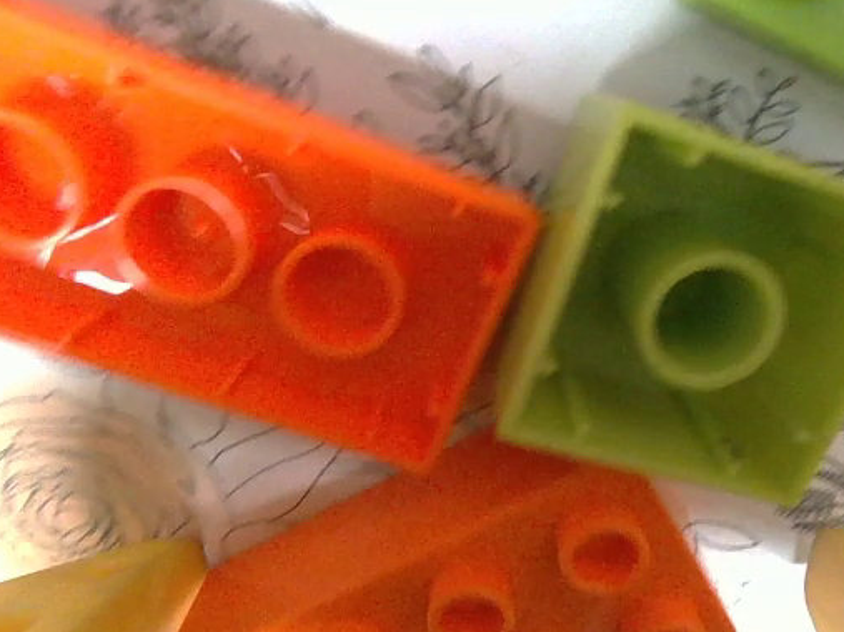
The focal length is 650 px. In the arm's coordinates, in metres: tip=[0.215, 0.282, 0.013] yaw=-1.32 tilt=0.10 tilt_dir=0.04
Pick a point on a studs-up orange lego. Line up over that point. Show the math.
Studs-up orange lego: at (465, 584)
Going straight down, the gripper lands at: (509, 562)
Error right in the image ≈ -0.006 m
Error up in the image ≈ 0.014 m (measured in the arm's xy plane; from this camera angle, the point appears below the landing spot)
Image right, in the arm's axes = (cos(yaw), sin(yaw)) = (cos(-1.32), sin(-1.32)) = (0.248, -0.969)
Image up, in the arm's axes = (-sin(yaw), cos(yaw)) = (0.969, 0.248)
Move = error right * image right + error up * image up = -0.006 * (0.248, -0.969) + 0.014 * (0.969, 0.248) = (0.012, 0.009) m
Target = tip + move = (0.215, 0.282) + (0.012, 0.009) = (0.227, 0.291) m
Length of the move = sqrt(0.012^2 + 0.009^2) = 0.015 m
Already lined up (within 0.02 m)? 0.015 < 0.02, so yes
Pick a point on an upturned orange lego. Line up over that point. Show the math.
Upturned orange lego: at (215, 250)
Going straight down, the gripper lands at: (509, 562)
Error right in the image ≈ -0.031 m
Error up in the image ≈ 0.049 m
Image right, in the arm's axes = (cos(yaw), sin(yaw)) = (cos(-1.32), sin(-1.32)) = (0.248, -0.969)
Image up, in the arm's axes = (-sin(yaw), cos(yaw)) = (0.969, 0.248)
Move = error right * image right + error up * image up = -0.031 * (0.248, -0.969) + 0.049 * (0.969, 0.248) = (0.040, 0.042) m
Target = tip + move = (0.215, 0.282) + (0.040, 0.042) = (0.255, 0.324) m
Length of the move = sqrt(0.040^2 + 0.042^2) = 0.058 m
Already lined up (within 0.02 m)? 0.058 >= 0.02, so no
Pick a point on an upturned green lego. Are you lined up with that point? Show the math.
Upturned green lego: at (721, 308)
Going straight down, the gripper lands at: (509, 562)
Error right in the image ≈ 0.021 m
Error up in the image ≈ 0.043 m
Image right, in the arm's axes = (cos(yaw), sin(yaw)) = (cos(-1.32), sin(-1.32)) = (0.248, -0.969)
Image up, in the arm's axes = (-sin(yaw), cos(yaw)) = (0.969, 0.248)
Move = error right * image right + error up * image up = 0.021 * (0.248, -0.969) + 0.043 * (0.969, 0.248) = (0.047, -0.010) m
Target = tip + move = (0.215, 0.282) + (0.047, -0.010) = (0.262, 0.272) m
Length of the move = sqrt(0.047^2 + (-0.010)^2) = 0.048 m
Lined up (within 0.02 m)? 0.048 >= 0.02, so no
